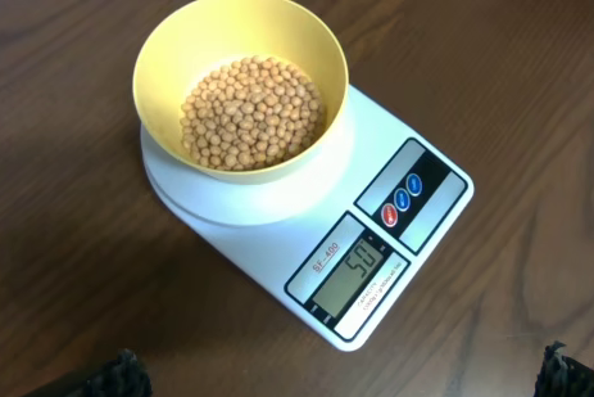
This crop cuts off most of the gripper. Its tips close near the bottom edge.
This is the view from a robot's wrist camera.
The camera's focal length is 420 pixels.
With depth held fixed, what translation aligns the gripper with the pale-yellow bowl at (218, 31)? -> left 0.080 metres, up 0.071 metres
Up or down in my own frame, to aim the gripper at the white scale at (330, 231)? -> down
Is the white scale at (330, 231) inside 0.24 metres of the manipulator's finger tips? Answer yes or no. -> yes
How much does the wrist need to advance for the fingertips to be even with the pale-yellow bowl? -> 0.221 metres
